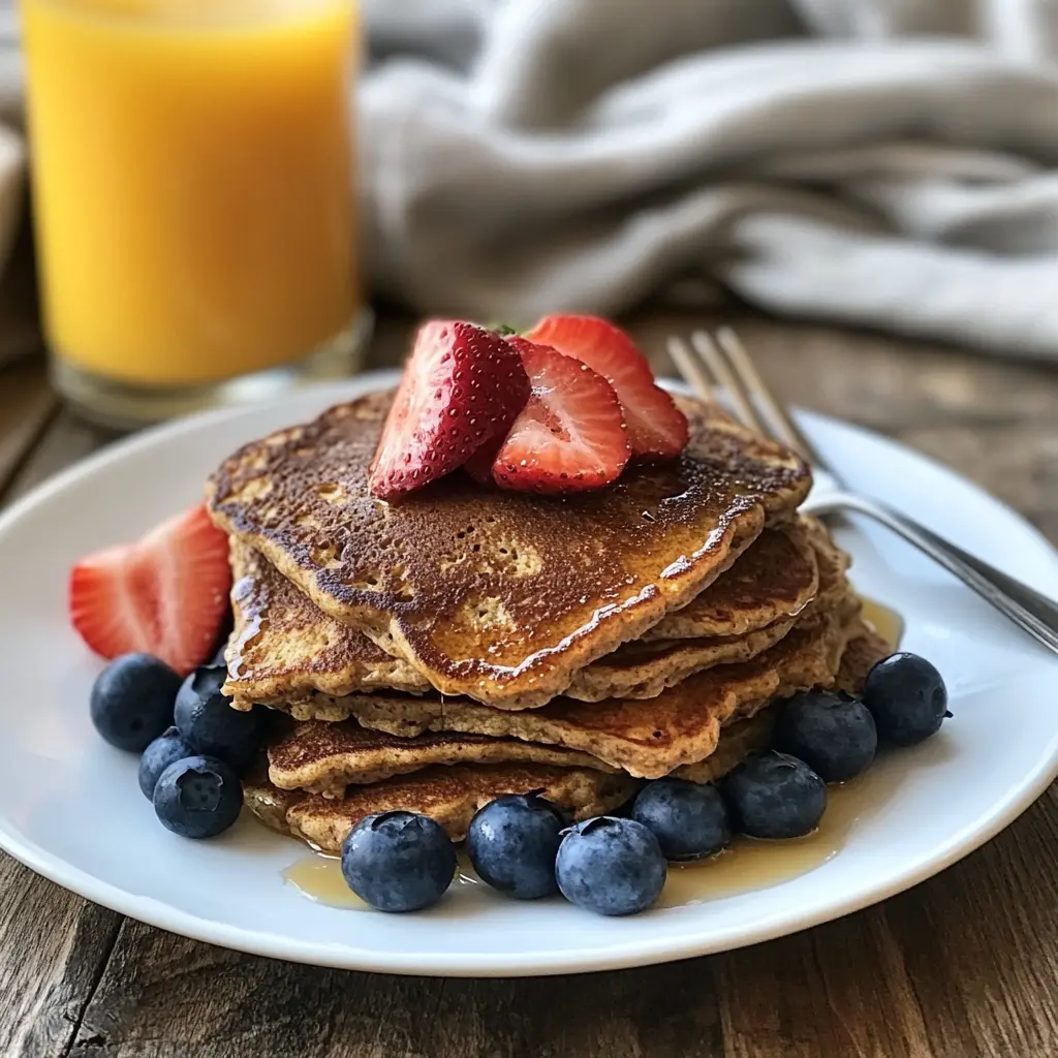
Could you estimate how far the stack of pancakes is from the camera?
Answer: 35.1 centimeters
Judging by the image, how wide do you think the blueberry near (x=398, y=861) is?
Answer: 1.7 centimeters
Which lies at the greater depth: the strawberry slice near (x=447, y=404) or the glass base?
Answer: The glass base
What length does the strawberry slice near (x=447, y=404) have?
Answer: 3.3 centimeters
